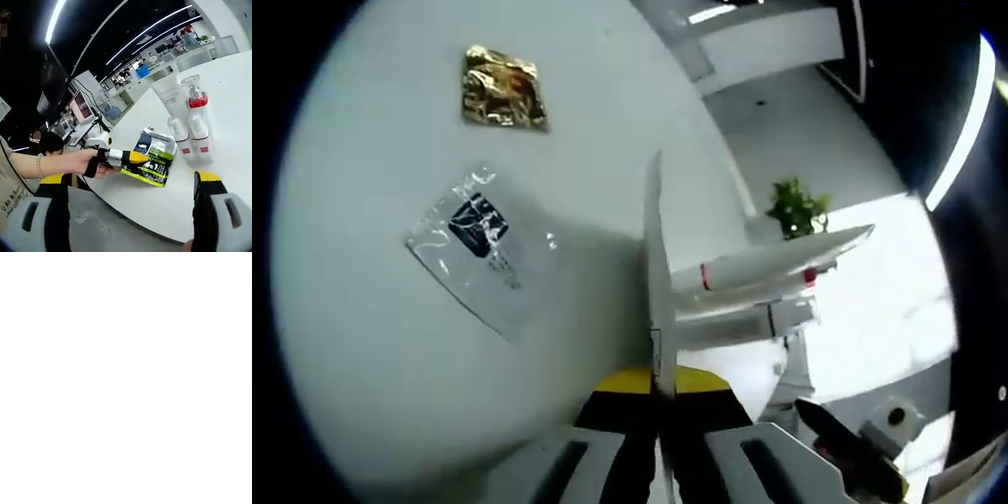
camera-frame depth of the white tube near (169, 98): 19.8 cm
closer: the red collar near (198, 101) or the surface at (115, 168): the red collar near (198, 101)
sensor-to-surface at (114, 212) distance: 22.4 cm
